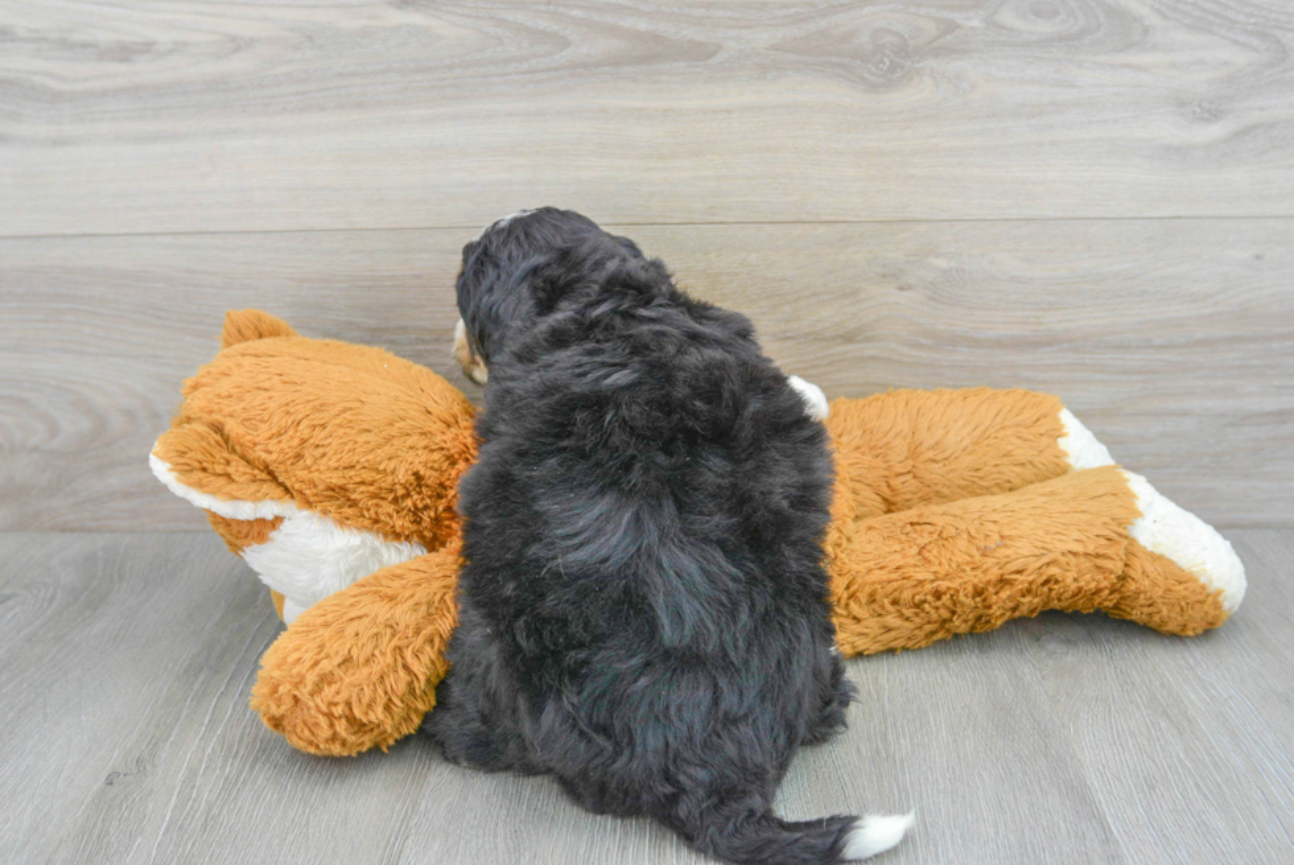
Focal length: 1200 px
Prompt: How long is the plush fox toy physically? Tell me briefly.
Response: Looks like 0.680 meters.

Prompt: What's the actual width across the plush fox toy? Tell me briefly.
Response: The plush fox toy: about 0.334 meters.

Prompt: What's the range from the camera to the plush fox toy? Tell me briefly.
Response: Roughly 0.754 meters from the viewpoint.

